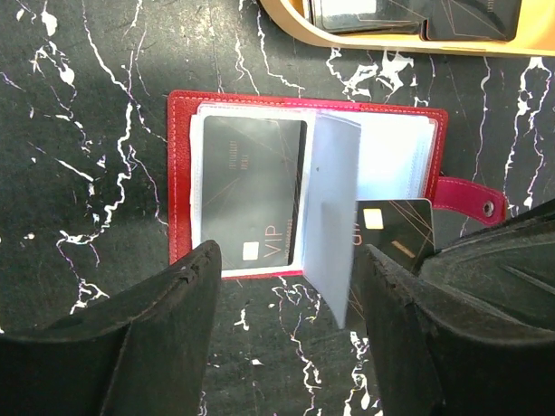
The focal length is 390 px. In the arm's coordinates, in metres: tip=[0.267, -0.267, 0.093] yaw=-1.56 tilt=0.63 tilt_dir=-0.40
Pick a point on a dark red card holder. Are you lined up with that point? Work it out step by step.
Dark red card holder: pixel (457, 194)
Spot straight below the gripper: (254, 200)
Offset right in the image ≈ 0.128 m
Offset up in the image ≈ -0.006 m
Image right, in the arm's axes = (cos(yaw), sin(yaw)) = (cos(-1.56), sin(-1.56)) = (0.011, -1.000)
Image up, in the arm's axes = (-sin(yaw), cos(yaw)) = (1.000, 0.011)
Move = offset right * image right + offset up * image up = 0.128 * (0.011, -1.000) + (-0.006) * (1.000, 0.011) = (-0.005, -0.128) m
Goal = tip + move = (0.267, -0.267) + (-0.005, -0.128) = (0.262, -0.395) m
Distance to move = sqrt((-0.005)^2 + (-0.128)^2) = 0.128 m
Lined up (within 0.02 m)? 0.128 >= 0.02, so no
